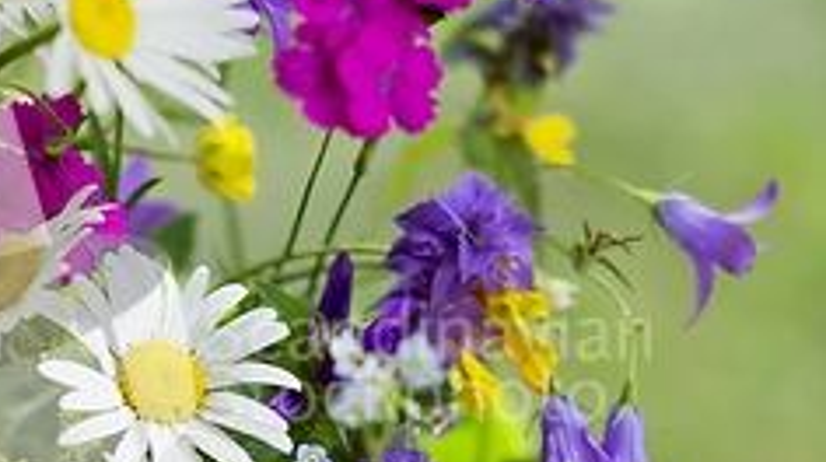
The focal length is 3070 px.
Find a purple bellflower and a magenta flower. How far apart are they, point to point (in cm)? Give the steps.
Purple bellflower: at (456, 260), depth ≈ 57.4 cm
Magenta flower: at (358, 57), depth ≈ 56.9 cm
Offset across the image ≈ 4.2 cm
Depth offset = 57.4 - 56.9 = 0.5 cm
Total distance = sqrt(offset across the image^2 + depth offset^2) = sqrt(4.2^2 + 0.5^2) = 4.2 cm
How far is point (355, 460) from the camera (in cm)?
59.5
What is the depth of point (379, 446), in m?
0.581
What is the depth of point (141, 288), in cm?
55.8
